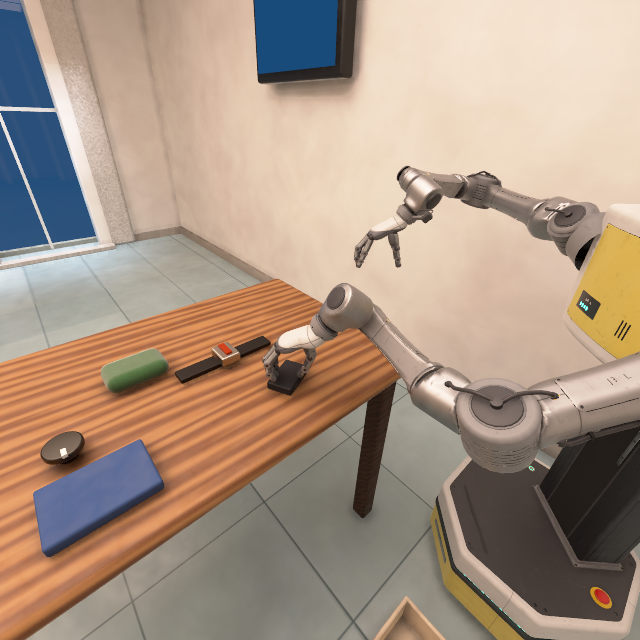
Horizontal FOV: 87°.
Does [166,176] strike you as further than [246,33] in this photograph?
Yes

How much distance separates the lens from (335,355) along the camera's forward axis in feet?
3.041

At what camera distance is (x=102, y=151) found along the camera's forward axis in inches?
135.45

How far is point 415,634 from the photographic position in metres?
1.004

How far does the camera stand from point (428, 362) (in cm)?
54.7

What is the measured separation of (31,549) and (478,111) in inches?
72.15

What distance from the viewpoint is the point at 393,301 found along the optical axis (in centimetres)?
204.4

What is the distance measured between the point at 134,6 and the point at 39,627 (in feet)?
15.178

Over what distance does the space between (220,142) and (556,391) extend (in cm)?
323.5

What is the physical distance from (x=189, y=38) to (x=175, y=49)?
325 mm

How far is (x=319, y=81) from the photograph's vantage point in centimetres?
192.3

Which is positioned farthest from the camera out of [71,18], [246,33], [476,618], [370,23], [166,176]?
[166,176]

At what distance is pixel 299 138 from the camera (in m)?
2.195

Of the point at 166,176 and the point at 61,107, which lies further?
the point at 166,176

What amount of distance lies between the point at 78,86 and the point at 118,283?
1.906 meters

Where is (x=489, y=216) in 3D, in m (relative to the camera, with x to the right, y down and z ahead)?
(0.746, -0.455, 1.469)

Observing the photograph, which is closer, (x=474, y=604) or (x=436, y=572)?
(x=474, y=604)

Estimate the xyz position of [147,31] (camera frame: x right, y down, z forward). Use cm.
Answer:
(-170.4, -285.0, 329.7)

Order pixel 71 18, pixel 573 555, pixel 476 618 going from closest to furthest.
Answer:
1. pixel 573 555
2. pixel 476 618
3. pixel 71 18

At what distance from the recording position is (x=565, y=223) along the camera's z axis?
798mm

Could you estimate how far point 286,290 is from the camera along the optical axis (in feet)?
4.152

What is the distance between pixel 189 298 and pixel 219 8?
6.958 feet

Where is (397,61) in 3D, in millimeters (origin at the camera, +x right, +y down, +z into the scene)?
(360, -1201, 1550)
